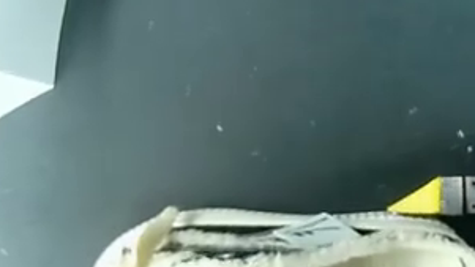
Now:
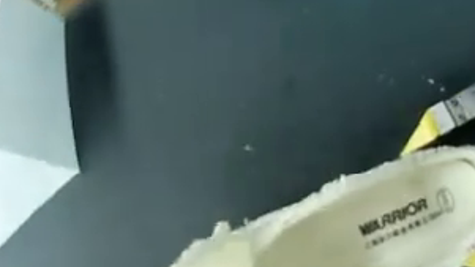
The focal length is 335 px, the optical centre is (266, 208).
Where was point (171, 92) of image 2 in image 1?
[165, 29]
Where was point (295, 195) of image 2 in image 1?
[259, 202]
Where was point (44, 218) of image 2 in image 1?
[13, 124]
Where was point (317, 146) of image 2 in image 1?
[299, 157]
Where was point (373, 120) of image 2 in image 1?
[374, 153]
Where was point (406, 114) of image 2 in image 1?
[415, 162]
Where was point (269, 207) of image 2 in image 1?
[227, 202]
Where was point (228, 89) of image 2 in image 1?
[226, 48]
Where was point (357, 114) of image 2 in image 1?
[359, 138]
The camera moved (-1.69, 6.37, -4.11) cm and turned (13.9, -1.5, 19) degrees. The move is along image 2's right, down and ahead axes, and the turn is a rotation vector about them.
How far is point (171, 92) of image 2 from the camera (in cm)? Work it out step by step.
In image 1: (165, 29)
Lens distortion: too large to triangulate
Depth ≈ 31.6 cm
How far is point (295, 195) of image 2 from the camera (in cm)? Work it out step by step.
In image 1: (259, 202)
Lens distortion: small
Corrected for the turn = (259, 202) rotated by (-13.9, 1.5, -19) degrees = (280, 284)
Disparity in y = 284 - 195 = 89 px
Pixels from centre = 284 - 208 = 76 px
Depth = (focal length · move down - pixels from centre · move ahead) / disparity = (335 · 6.37 - 76 · (-4.11)) / 89 = (2133.95 - (-312.36)) / 89 = 2446.31 / 89 = 27.5 cm
